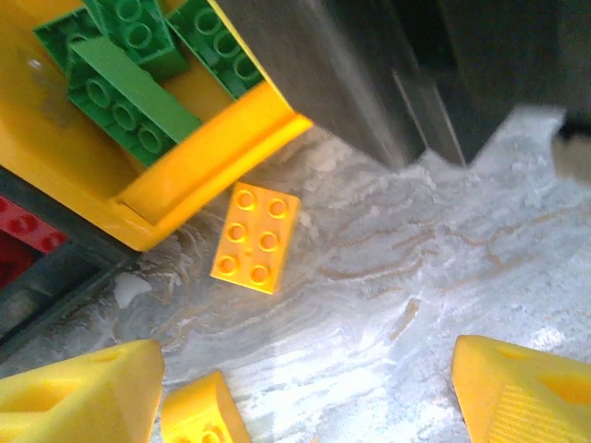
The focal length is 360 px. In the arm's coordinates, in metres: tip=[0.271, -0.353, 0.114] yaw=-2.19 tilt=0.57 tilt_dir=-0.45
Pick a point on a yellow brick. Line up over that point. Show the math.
Yellow brick: pixel (253, 245)
Going straight down, the gripper lands at: (324, 311)
Gap right in the image: about -0.032 m
Gap up in the image: about 0.033 m
Image right, in the arm's axes = (cos(yaw), sin(yaw)) = (cos(-2.19), sin(-2.19)) = (-0.580, -0.814)
Image up, in the arm's axes = (-sin(yaw), cos(yaw)) = (0.814, -0.580)
Move = gap right * image right + gap up * image up = -0.032 * (-0.580, -0.814) + 0.033 * (0.814, -0.580) = (0.045, 0.007) m
Target = tip + move = (0.271, -0.353) + (0.045, 0.007) = (0.316, -0.346) m
Distance to move = sqrt(0.045^2 + 0.007^2) = 0.046 m
Lined up before moving (within 0.02 m)? 0.046 >= 0.02, so no
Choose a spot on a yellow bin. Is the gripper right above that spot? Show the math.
Yellow bin: pixel (52, 147)
Going straight down, the gripper lands at: (324, 311)
Gap right in the image: about -0.104 m
Gap up in the image: about 0.071 m
Image right, in the arm's axes = (cos(yaw), sin(yaw)) = (cos(-2.19), sin(-2.19)) = (-0.580, -0.814)
Image up, in the arm's axes = (-sin(yaw), cos(yaw)) = (0.814, -0.580)
Move = gap right * image right + gap up * image up = -0.104 * (-0.580, -0.814) + 0.071 * (0.814, -0.580) = (0.118, 0.043) m
Target = tip + move = (0.271, -0.353) + (0.118, 0.043) = (0.389, -0.310) m
Distance to move = sqrt(0.118^2 + 0.043^2) = 0.126 m
Lined up (within 0.02 m)? 0.126 >= 0.02, so no
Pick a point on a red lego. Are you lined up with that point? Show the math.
Red lego: pixel (19, 223)
Going straight down, the gripper lands at: (324, 311)
Gap right in the image: about -0.147 m
Gap up in the image: about 0.044 m
Image right, in the arm's axes = (cos(yaw), sin(yaw)) = (cos(-2.19), sin(-2.19)) = (-0.580, -0.814)
Image up, in the arm's axes = (-sin(yaw), cos(yaw)) = (0.814, -0.580)
Move = gap right * image right + gap up * image up = -0.147 * (-0.580, -0.814) + 0.044 * (0.814, -0.580) = (0.121, 0.094) m
Target = tip + move = (0.271, -0.353) + (0.121, 0.094) = (0.392, -0.259) m
Distance to move = sqrt(0.121^2 + 0.094^2) = 0.153 m
Lined up (within 0.02 m)? 0.153 >= 0.02, so no
